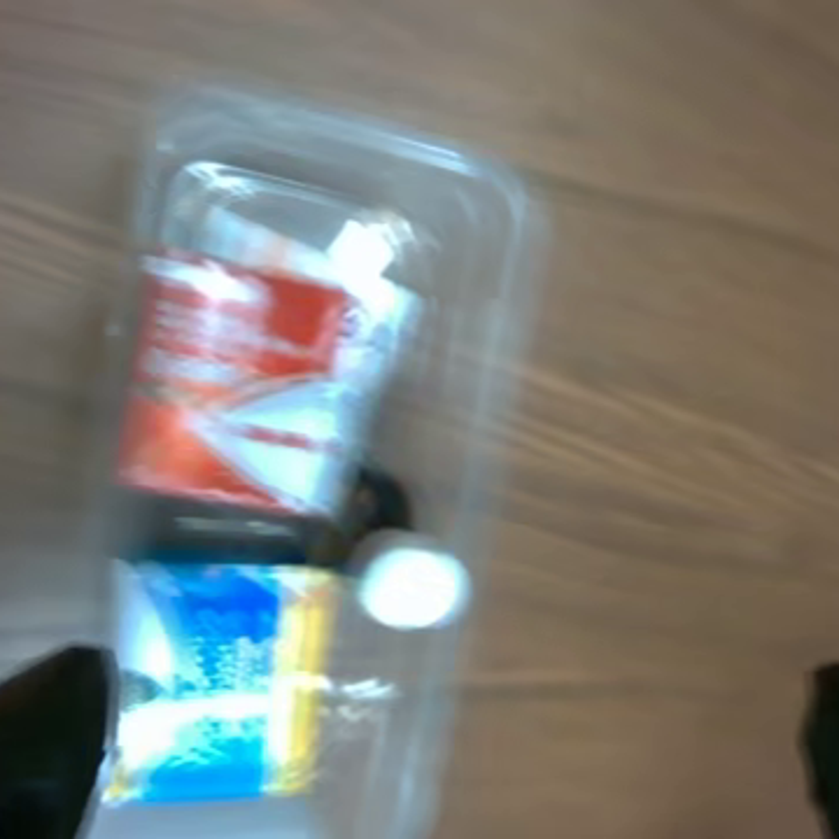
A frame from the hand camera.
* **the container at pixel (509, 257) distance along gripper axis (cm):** 30.9
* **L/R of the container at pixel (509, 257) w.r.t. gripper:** right
